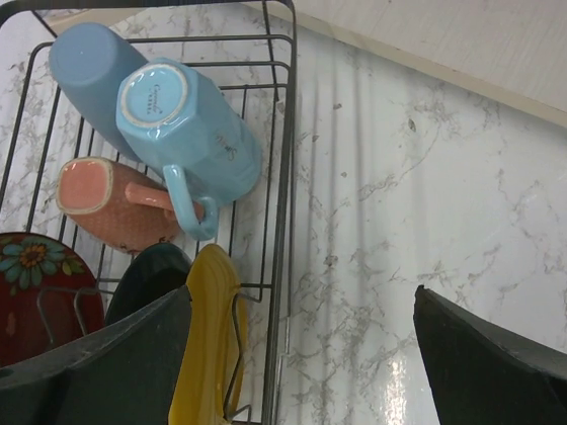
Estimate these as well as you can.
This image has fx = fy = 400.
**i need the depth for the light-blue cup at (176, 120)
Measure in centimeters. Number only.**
24.9

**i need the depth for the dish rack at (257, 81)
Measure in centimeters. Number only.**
40.4

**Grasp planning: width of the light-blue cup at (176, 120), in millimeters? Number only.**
71

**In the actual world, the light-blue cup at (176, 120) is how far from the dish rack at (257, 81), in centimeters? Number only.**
18.2

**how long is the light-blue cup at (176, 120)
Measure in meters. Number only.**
0.119

